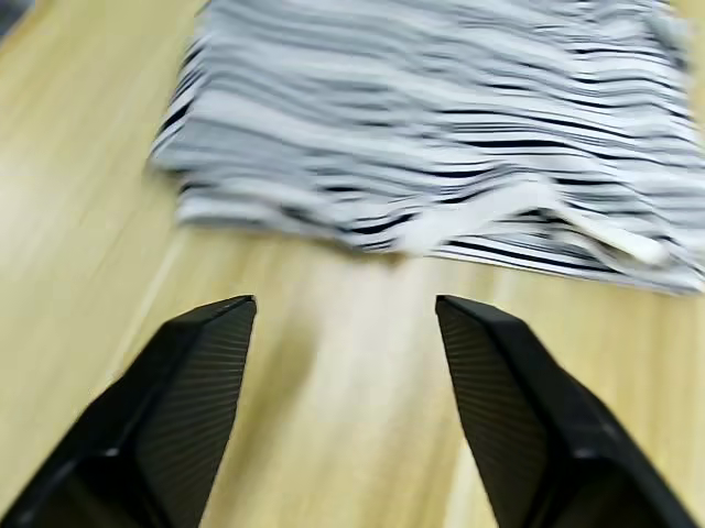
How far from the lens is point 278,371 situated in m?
0.142

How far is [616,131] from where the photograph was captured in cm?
21.0

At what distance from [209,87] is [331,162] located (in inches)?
2.64

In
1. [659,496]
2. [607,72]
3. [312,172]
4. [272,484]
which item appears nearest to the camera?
[659,496]

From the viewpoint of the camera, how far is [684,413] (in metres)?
0.182

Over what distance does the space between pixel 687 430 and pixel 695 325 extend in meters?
0.062

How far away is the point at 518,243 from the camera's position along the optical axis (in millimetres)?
178

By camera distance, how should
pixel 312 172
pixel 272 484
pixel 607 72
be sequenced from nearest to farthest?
pixel 272 484 < pixel 312 172 < pixel 607 72

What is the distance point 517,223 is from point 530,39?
0.435ft

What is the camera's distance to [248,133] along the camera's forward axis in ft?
0.522

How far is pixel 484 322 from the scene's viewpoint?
71 millimetres

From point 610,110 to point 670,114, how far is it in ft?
0.180

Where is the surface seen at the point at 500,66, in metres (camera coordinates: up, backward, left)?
(0.131, -0.201, -0.090)

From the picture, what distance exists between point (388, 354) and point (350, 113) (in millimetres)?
122

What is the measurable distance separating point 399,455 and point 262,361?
71 millimetres

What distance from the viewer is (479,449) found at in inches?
2.94

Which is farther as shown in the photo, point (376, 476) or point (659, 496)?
point (376, 476)

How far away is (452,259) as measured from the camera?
0.170 m

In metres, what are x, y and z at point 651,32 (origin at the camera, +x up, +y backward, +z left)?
(0.192, -0.247, -0.230)

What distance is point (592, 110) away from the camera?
0.688 ft

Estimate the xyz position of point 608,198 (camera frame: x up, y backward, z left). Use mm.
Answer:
(48, -189, -146)

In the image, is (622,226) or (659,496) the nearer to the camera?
(659,496)

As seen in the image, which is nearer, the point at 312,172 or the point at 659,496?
the point at 659,496
